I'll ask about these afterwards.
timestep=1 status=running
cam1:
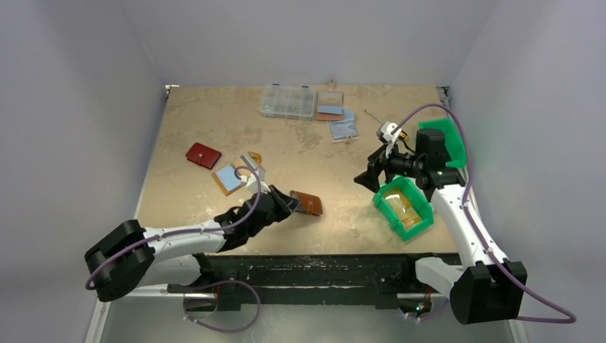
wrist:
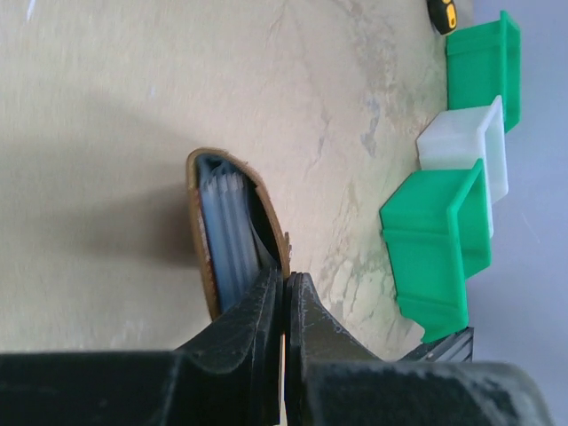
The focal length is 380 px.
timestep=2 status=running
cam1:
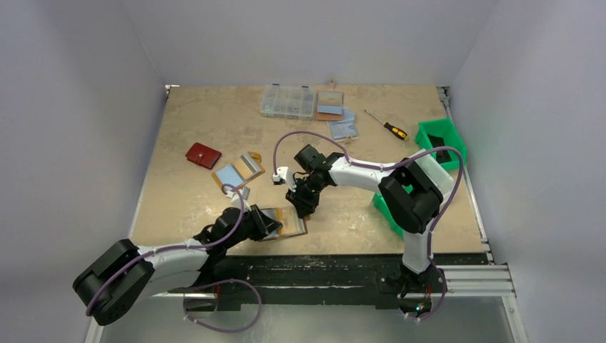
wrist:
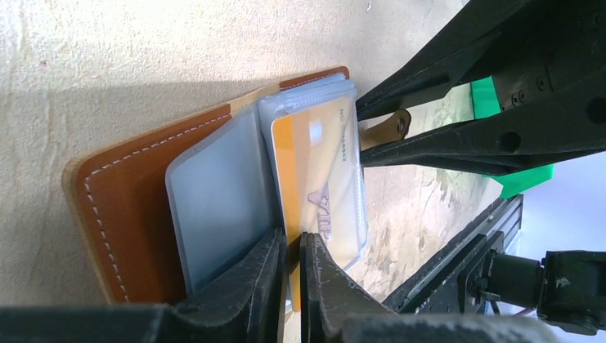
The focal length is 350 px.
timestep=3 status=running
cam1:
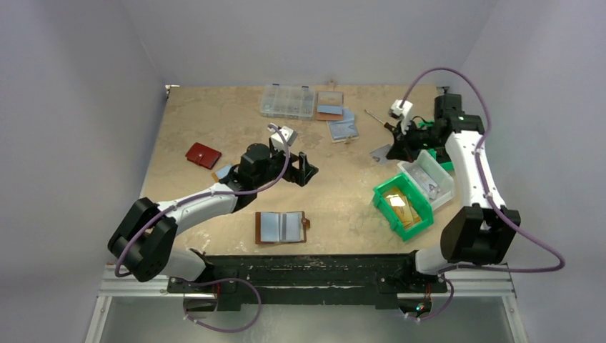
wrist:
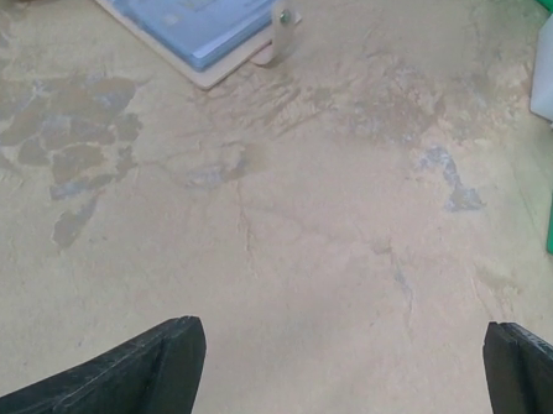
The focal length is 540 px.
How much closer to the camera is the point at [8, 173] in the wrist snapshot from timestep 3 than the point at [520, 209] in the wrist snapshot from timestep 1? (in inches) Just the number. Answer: 12.5
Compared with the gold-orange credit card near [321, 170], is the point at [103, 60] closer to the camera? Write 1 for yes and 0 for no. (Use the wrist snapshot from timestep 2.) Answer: 1
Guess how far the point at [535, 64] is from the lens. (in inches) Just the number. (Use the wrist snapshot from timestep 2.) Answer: 5.7
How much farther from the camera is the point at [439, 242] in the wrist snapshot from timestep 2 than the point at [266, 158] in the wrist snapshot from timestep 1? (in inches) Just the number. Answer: 3.2
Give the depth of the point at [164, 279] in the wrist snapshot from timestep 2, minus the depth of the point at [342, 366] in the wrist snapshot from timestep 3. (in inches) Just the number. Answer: -7.3
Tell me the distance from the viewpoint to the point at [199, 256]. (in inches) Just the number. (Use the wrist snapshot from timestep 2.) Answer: 4.3
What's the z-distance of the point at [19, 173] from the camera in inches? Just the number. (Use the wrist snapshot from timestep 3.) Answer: 12.5
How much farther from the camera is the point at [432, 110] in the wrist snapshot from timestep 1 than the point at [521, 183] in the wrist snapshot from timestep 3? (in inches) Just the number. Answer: 5.0
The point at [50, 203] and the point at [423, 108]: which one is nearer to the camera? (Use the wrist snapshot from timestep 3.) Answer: point at [50, 203]
